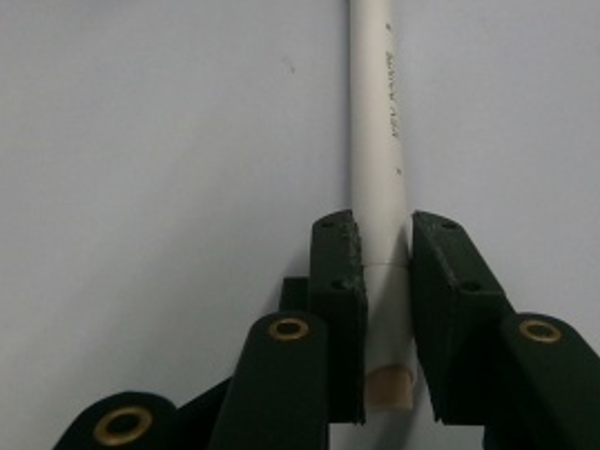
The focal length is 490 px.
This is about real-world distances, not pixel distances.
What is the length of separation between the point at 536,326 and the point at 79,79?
0.14 metres

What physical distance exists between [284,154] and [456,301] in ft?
0.24

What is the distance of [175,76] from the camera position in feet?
0.47

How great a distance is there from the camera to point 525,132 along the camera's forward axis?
13.1cm

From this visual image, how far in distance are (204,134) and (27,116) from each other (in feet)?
0.16

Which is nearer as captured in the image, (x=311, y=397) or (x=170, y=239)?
(x=311, y=397)

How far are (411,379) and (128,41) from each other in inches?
5.04

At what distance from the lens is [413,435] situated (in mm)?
100

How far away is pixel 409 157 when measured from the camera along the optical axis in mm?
125

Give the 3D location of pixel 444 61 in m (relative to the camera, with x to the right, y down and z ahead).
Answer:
(0.044, -0.050, 0.143)

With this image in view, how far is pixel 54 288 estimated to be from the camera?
0.12 meters

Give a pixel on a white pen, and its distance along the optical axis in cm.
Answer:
[375,110], 11.6 cm

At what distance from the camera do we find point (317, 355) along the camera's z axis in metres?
0.07

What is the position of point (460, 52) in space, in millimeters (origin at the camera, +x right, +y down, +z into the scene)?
(49, -53, 144)

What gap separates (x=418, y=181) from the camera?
12.4cm

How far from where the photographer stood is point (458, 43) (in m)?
0.15

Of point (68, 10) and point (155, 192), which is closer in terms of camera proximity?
point (155, 192)

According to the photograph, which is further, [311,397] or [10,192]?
[10,192]
